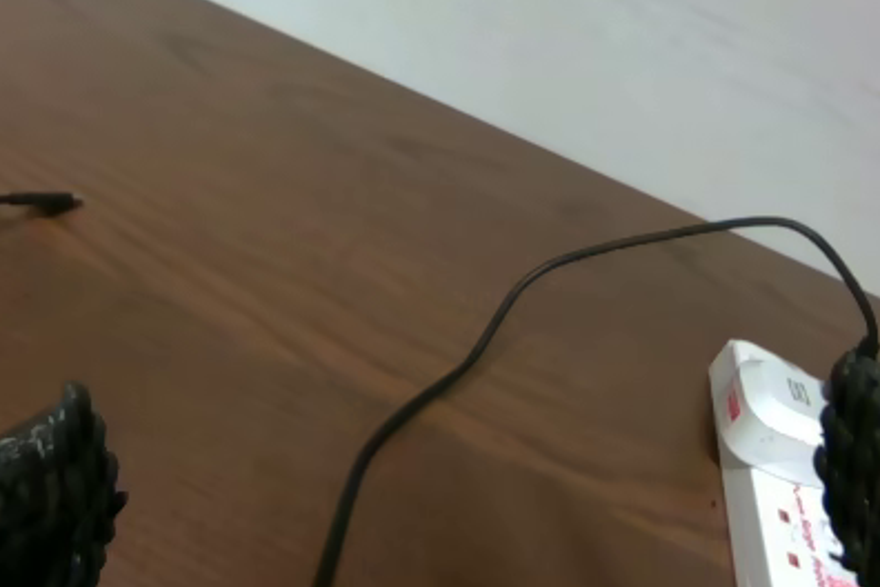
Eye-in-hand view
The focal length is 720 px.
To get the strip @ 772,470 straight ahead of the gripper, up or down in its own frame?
down
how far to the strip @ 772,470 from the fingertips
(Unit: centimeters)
approx 29.1cm
